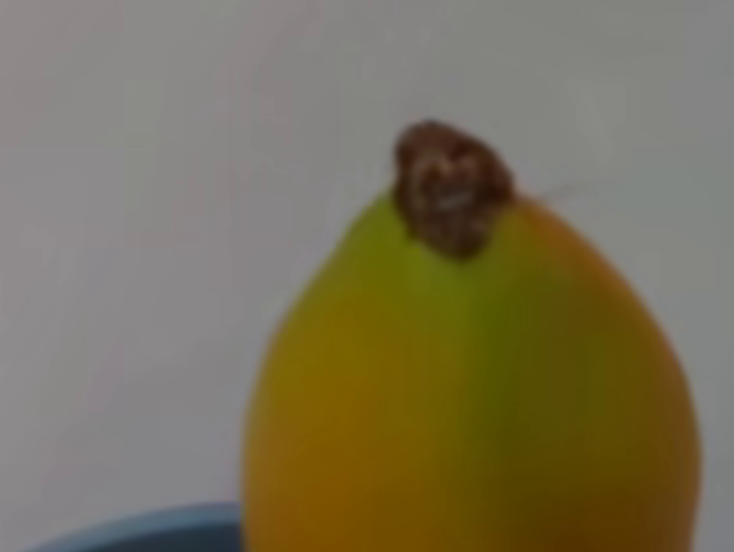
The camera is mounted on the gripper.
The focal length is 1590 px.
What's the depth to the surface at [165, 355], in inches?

12.6

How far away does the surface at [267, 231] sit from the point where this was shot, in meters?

0.327

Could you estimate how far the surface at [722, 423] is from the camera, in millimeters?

274

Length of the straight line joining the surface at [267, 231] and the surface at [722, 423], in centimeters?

10.3

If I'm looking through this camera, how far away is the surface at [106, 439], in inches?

12.4

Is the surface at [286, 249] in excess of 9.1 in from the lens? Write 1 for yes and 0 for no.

1

